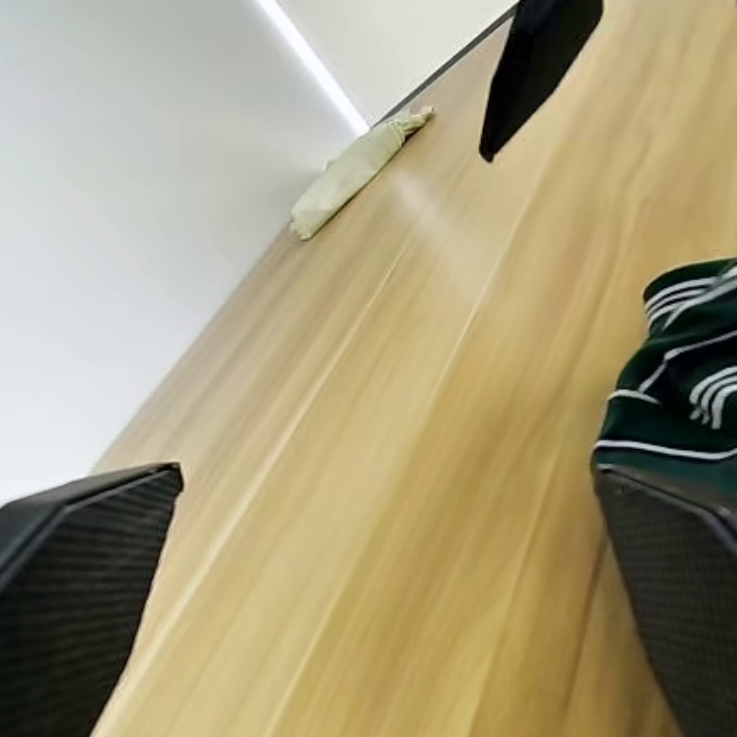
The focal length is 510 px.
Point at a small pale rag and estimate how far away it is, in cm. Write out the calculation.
Location: (355, 157)
Endpoints: (291, 228), (412, 113)
Apparent span = √((412 − 291)² + (228 − 113)²) = 167 px
Physical span ≈ 21.0 cm
Distance from the camera = focal length × physical span / apparent span = 510 × 21.0 / 167 = 64.1 cm
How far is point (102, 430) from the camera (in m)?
0.657
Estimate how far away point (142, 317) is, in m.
0.699
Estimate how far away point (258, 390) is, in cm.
43.5
